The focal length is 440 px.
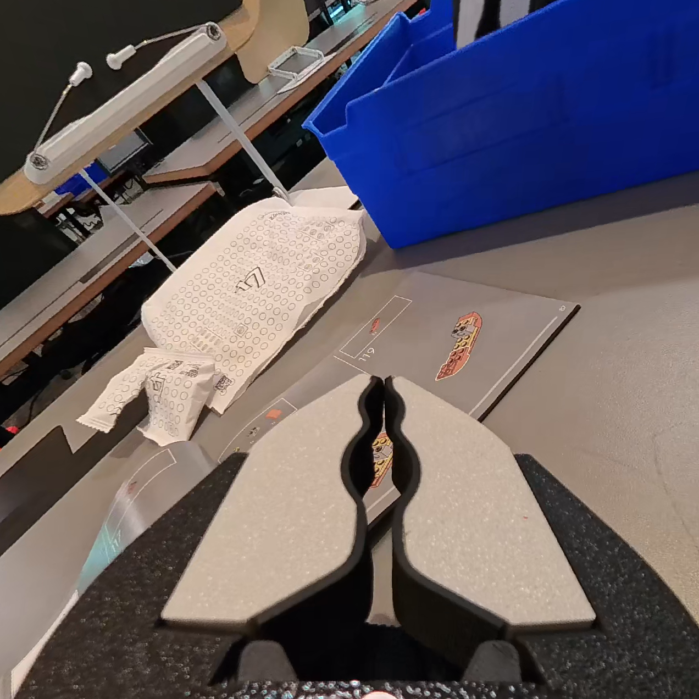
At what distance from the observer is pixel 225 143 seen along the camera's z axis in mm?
1713

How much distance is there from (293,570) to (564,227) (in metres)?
0.270

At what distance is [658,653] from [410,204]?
1.009 ft

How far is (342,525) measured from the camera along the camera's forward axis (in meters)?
0.074

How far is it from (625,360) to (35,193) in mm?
477

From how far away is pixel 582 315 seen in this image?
21.5 cm

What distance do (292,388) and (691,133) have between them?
0.257 metres

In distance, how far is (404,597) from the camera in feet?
0.219

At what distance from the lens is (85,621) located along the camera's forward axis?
60 millimetres

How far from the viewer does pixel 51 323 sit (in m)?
1.423

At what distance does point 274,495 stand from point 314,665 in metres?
0.114

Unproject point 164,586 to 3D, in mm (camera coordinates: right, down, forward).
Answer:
(-28, 36, 64)

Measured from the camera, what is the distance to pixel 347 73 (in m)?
0.356

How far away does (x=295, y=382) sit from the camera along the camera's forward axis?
0.970ft

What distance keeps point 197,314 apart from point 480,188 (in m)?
0.245

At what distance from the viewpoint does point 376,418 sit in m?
0.119

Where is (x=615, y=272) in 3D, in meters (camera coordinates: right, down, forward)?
(0.136, -0.038, 0.225)

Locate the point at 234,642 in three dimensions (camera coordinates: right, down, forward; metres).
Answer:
(-0.016, 0.040, 0.056)
